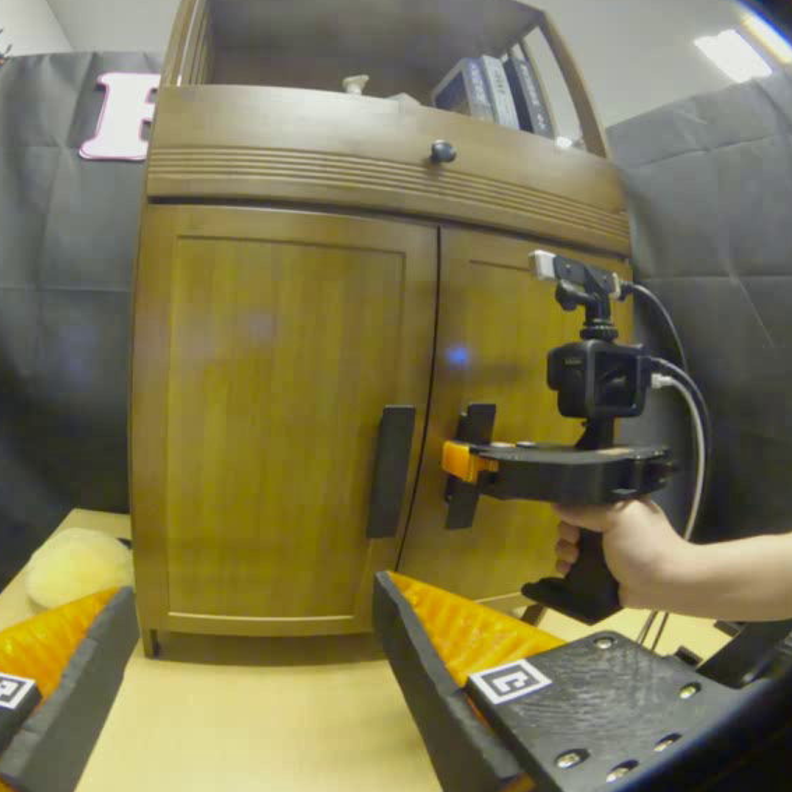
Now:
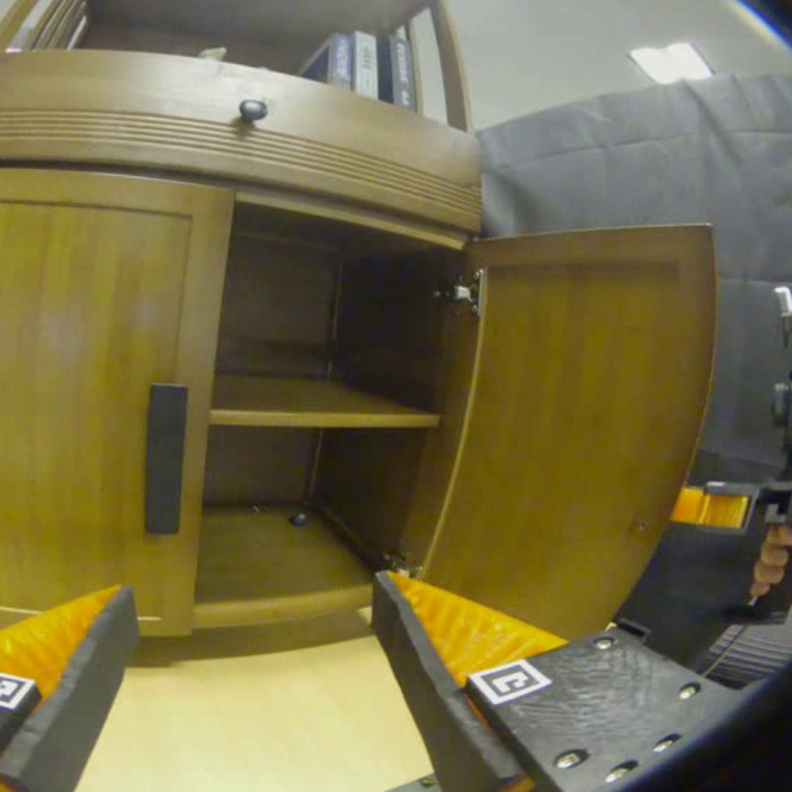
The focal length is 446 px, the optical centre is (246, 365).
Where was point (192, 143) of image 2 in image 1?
[393, 183]
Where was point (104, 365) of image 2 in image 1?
[335, 390]
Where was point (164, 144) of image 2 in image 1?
[370, 185]
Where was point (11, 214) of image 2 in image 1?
[240, 252]
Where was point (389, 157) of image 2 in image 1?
[553, 190]
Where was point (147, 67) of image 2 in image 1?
[332, 106]
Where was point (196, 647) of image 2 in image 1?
[365, 648]
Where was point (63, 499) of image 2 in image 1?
[287, 512]
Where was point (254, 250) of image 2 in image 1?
hidden
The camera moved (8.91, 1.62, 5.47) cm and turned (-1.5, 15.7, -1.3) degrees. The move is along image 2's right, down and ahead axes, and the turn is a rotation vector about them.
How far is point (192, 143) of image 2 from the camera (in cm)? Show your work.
Match in image 1: (393, 183)
Lens distortion: too large to triangulate
Depth ≈ 36.2 cm
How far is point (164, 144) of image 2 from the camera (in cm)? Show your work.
Match in image 1: (370, 185)
Lens distortion: too large to triangulate
Depth ≈ 35.6 cm
